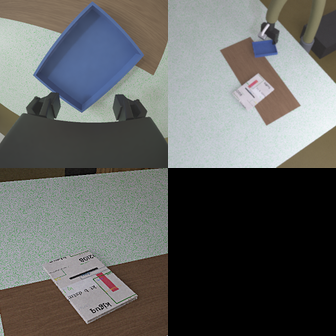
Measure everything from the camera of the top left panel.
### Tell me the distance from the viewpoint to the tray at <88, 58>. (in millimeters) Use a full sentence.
The camera sees the tray at <88, 58> at a depth of 143 millimeters.

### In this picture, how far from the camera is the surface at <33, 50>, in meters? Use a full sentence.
In camera coordinates, the surface at <33, 50> has a depth of 0.143 meters.

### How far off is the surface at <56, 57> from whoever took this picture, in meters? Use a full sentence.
The range from the camera to the surface at <56, 57> is 0.144 meters.

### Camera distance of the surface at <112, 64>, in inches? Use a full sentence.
The z-distance from the camera to the surface at <112, 64> is 5.7 inches.

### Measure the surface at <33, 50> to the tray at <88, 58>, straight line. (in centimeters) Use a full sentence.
The direct distance between the surface at <33, 50> and the tray at <88, 58> works out to 10.3 centimeters.

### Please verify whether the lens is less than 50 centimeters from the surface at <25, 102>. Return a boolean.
True

